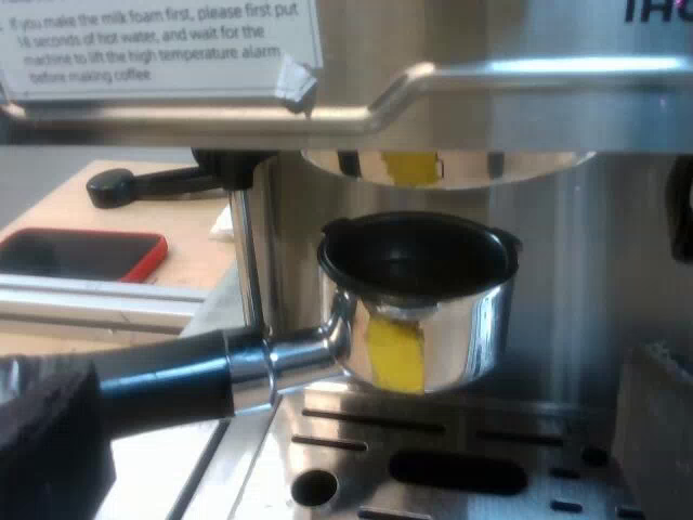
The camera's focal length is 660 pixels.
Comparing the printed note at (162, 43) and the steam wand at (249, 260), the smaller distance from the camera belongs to the printed note.
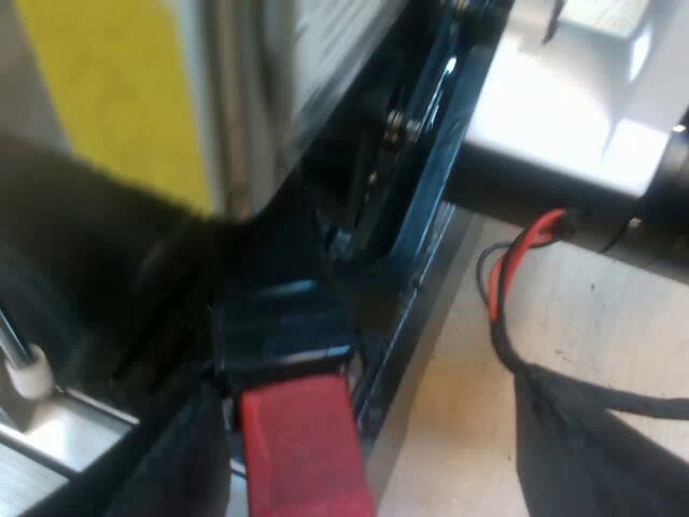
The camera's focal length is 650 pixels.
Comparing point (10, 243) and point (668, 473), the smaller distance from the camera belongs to point (668, 473).
